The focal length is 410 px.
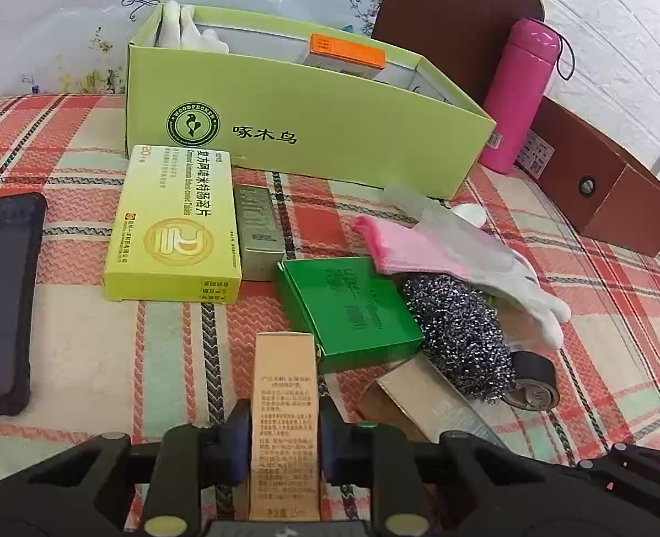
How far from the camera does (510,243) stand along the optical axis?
0.36 meters

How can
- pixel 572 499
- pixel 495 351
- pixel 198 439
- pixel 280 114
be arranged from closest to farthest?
pixel 572 499
pixel 198 439
pixel 495 351
pixel 280 114

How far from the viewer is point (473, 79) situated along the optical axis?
449 millimetres

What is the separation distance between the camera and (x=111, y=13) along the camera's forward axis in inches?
11.82

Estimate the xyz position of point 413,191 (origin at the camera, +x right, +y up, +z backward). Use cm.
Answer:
(6.7, 6.2, -32.1)

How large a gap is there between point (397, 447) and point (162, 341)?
0.423 feet

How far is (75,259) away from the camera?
0.19m

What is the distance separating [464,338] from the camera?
0.20 metres

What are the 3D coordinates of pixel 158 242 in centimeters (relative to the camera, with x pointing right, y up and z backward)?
(-8.5, 1.4, -19.1)

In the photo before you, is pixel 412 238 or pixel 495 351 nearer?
pixel 495 351

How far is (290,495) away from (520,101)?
473 millimetres

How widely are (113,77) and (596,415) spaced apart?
1.728ft

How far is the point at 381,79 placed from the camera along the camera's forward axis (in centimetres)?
41.6

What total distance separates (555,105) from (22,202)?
1.904ft

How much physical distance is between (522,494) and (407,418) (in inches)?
4.12

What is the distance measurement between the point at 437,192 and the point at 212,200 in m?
0.21

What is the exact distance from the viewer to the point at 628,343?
330 millimetres

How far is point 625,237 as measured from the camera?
1.543 ft

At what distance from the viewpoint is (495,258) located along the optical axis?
0.26 m

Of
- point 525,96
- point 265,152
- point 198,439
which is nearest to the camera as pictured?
point 198,439

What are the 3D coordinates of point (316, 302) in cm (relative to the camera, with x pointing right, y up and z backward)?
(-0.6, -1.6, -19.8)

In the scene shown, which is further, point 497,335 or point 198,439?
point 497,335

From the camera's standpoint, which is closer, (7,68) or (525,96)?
(7,68)
